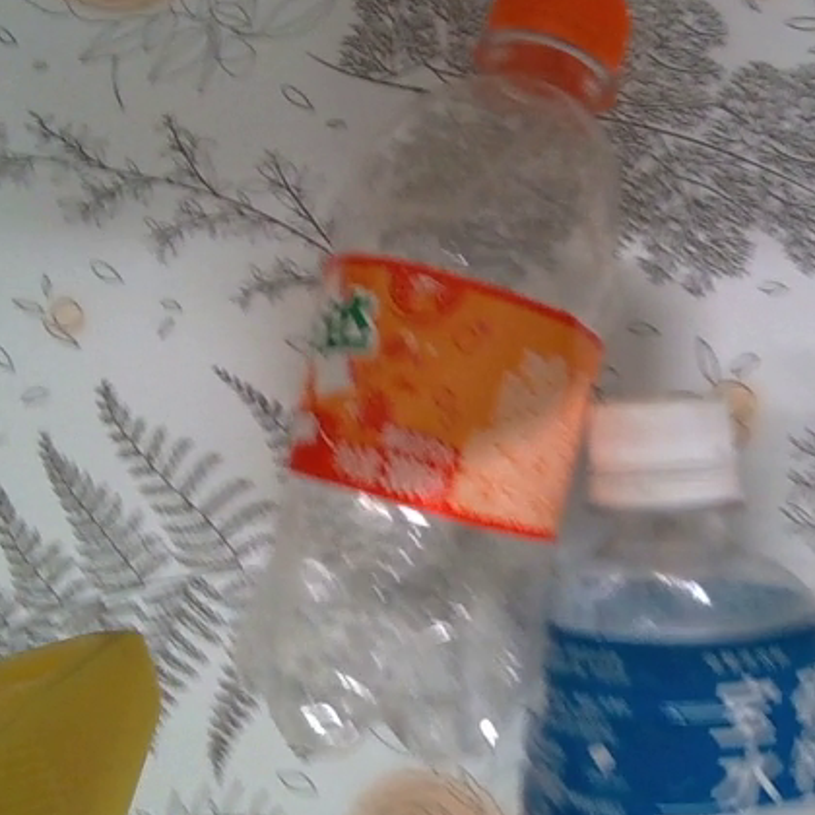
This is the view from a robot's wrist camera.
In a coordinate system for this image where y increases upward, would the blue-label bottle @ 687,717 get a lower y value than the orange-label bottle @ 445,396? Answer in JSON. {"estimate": "yes"}
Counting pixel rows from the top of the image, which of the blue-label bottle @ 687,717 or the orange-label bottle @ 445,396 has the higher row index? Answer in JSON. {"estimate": "the blue-label bottle"}
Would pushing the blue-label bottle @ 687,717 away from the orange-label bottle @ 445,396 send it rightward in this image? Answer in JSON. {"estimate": "yes"}
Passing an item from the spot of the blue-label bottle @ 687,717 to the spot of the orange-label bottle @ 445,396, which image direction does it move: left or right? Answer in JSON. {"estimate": "left"}
